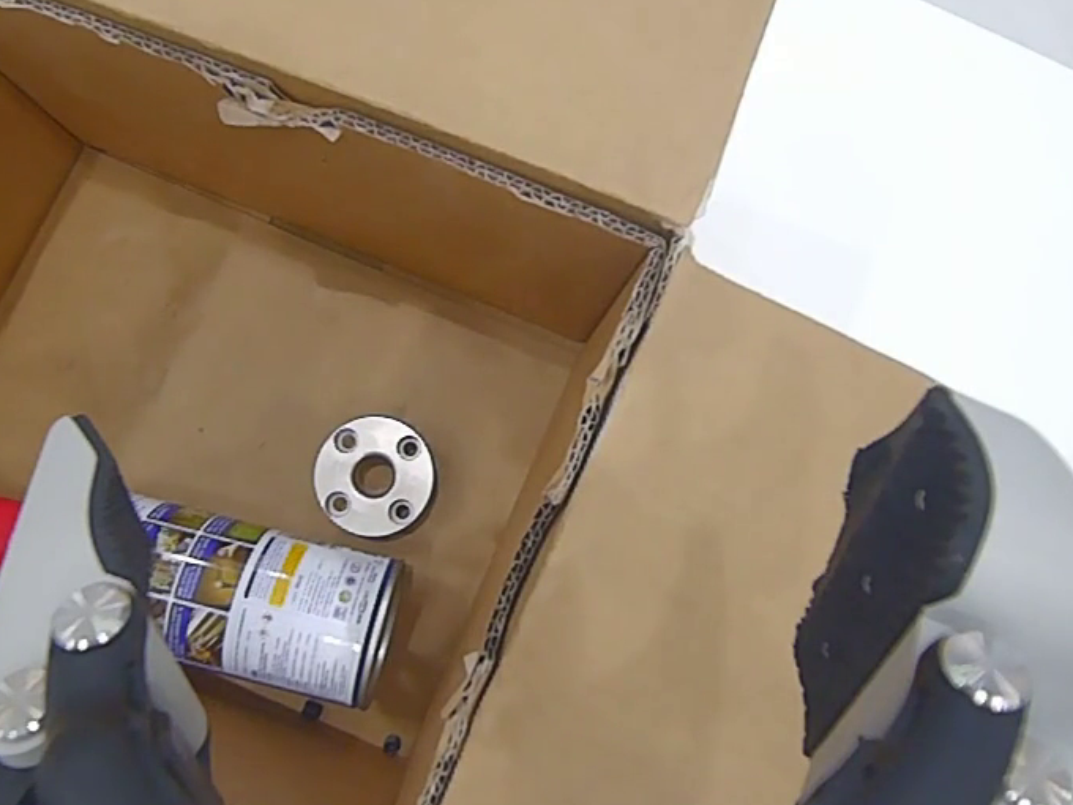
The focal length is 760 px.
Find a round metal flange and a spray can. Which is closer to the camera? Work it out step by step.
Round metal flange: at (371, 472), depth ≈ 36.4 cm
Spray can: at (251, 605), depth ≈ 30.4 cm
Depths: 30.4 < 36.4
Closer: spray can
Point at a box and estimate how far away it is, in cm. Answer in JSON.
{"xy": [231, 90], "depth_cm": 24.9}
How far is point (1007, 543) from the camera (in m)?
0.08
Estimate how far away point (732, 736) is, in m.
0.22
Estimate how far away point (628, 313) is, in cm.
23.7
